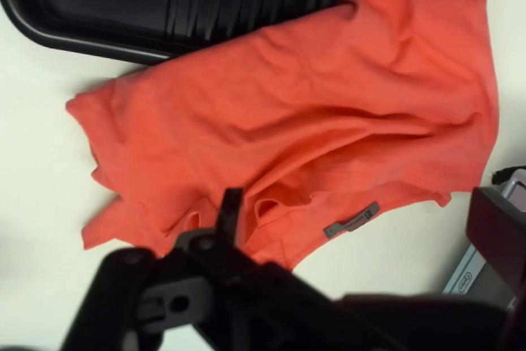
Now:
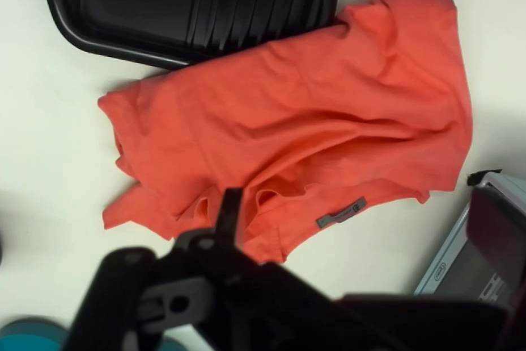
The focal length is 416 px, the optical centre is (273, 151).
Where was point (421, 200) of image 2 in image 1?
[441, 203]
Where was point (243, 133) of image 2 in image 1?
[237, 136]
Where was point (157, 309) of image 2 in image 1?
on the gripper
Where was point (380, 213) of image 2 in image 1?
[395, 218]
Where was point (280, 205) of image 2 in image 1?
[283, 216]
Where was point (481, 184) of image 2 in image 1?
[509, 183]
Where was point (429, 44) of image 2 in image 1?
[451, 24]
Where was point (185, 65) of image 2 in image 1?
[165, 59]
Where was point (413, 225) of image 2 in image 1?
[432, 231]
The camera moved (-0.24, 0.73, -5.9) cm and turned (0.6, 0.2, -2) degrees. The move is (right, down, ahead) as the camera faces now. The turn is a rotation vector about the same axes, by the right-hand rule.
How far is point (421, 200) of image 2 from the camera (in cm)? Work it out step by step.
In image 1: (441, 203)
Lens distortion: small
With the camera's turn undone = (441, 203) rotated by (-0.6, -0.2, 2) degrees = (438, 213)
Shift in x = 438 - 421 = 17 px
Pixels from centre = 438 - 273 = 165 px
Depth = (focal length · move right - pixels from centre · move ahead) / shift = (416 · (-0.24) - 165 · (-5.9)) / 17 = (-99.84 - (-973.5)) / 17 = 873.66 / 17 = 51.4 cm
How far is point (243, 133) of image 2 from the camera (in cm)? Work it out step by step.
In image 1: (237, 136)
Lens distortion: small
With the camera's turn undone = (237, 136) rotated by (-0.6, -0.2, 2) degrees = (236, 139)
Shift in x = 236 - 243 = -7 px, too small to triangulate
Depth ≈ 42.1 cm
